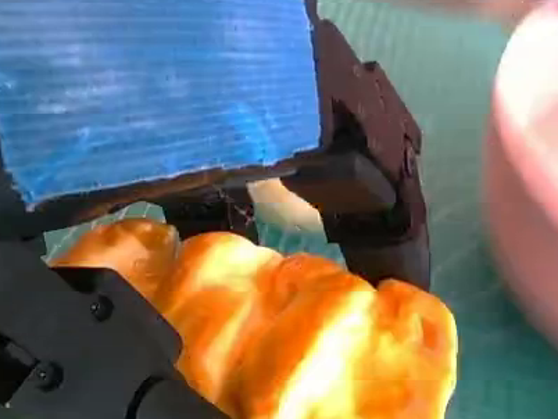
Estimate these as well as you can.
The image puts pixel [117, 89] at a depth of 6.4 cm.
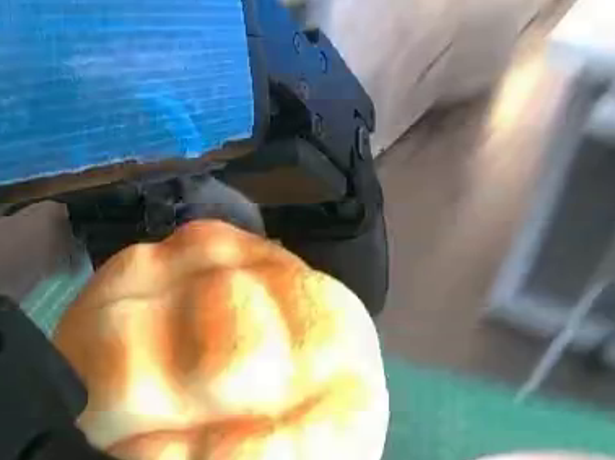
The image puts the round bun located at [230, 420] at a depth of 10.2 cm.
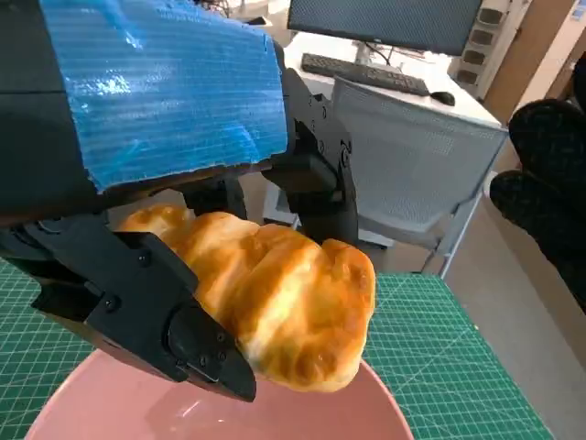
The image puts pixel [195, 413] at a depth of 24.0 cm.
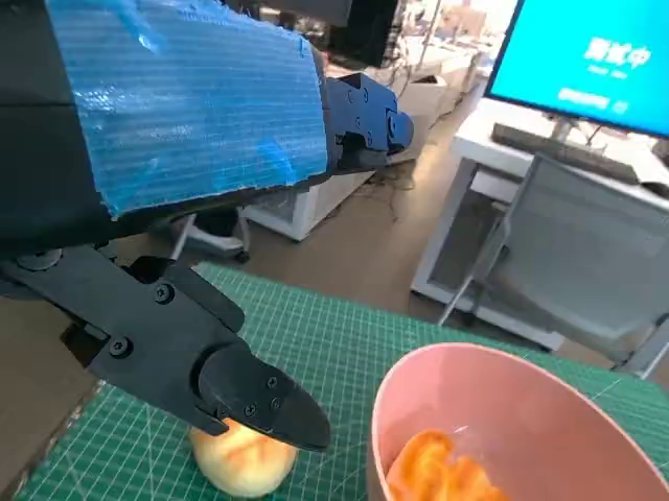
The image puts the bun located at [241, 463] at a depth of 26.2 cm.
